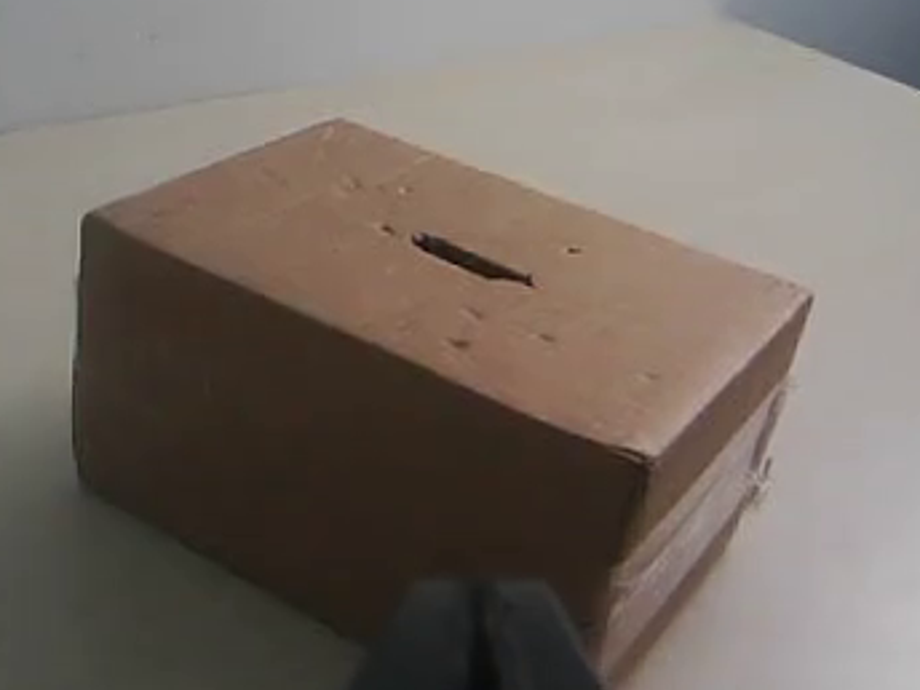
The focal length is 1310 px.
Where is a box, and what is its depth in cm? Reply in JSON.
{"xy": [375, 370], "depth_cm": 36.2}
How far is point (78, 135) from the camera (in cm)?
71.9
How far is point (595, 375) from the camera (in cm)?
36.1
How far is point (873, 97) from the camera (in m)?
0.975
